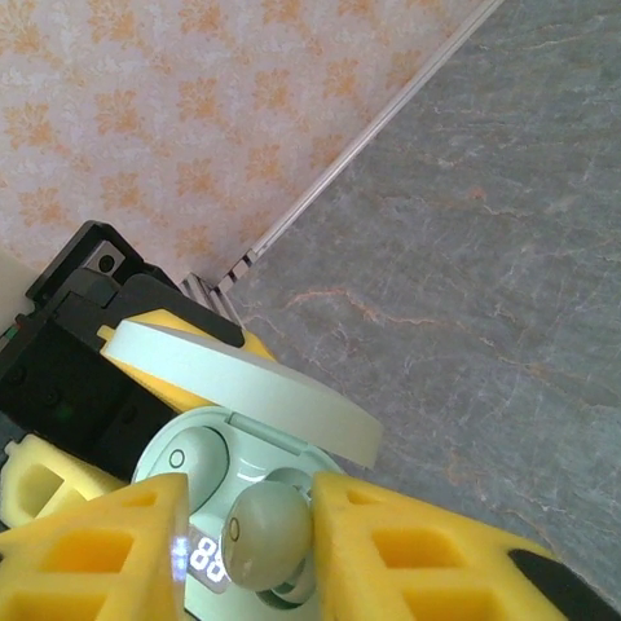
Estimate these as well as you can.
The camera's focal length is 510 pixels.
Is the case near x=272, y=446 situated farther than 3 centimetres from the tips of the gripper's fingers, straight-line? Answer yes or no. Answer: no
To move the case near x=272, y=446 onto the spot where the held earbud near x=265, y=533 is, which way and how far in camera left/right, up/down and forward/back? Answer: left by 0.2 centimetres, then down by 0.9 centimetres, then back by 2.1 centimetres
